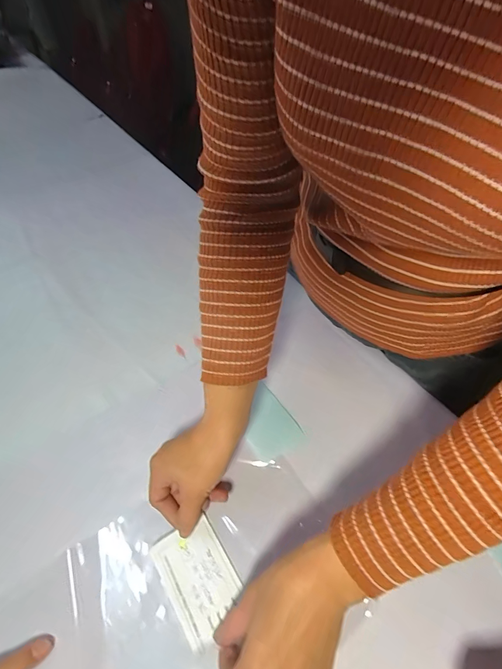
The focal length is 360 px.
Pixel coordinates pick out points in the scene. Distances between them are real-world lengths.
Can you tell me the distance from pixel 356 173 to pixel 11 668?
44.8cm

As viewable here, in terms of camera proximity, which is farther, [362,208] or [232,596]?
[232,596]

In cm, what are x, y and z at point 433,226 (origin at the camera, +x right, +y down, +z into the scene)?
(10.8, -6.4, 20.9)

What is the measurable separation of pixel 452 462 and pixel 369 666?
19.9cm

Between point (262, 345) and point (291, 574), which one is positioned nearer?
point (291, 574)

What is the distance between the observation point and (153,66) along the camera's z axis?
175.1cm

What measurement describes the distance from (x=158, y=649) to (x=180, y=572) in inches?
2.16

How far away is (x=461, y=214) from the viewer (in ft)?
0.62

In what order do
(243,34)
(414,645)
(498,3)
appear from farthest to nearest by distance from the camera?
(414,645) > (243,34) > (498,3)

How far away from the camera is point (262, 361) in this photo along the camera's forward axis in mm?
337

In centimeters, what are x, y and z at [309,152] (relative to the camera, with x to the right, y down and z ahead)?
(3.6, -11.2, 21.8)

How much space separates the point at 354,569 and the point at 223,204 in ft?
0.94

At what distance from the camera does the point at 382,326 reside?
39.0cm

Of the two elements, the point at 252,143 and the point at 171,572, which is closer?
the point at 252,143

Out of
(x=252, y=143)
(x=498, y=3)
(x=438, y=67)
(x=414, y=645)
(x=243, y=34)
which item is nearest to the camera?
(x=498, y=3)

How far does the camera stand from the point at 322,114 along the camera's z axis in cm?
19.4

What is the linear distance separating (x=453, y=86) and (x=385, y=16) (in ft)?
0.14

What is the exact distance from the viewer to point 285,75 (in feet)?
0.63

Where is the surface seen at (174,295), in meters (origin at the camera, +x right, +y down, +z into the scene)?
(-0.324, -0.168, 1.513)

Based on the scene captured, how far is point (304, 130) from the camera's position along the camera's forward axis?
0.679ft

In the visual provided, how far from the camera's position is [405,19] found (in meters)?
0.15

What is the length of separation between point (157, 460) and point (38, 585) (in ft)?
0.51

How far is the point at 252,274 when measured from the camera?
307 mm
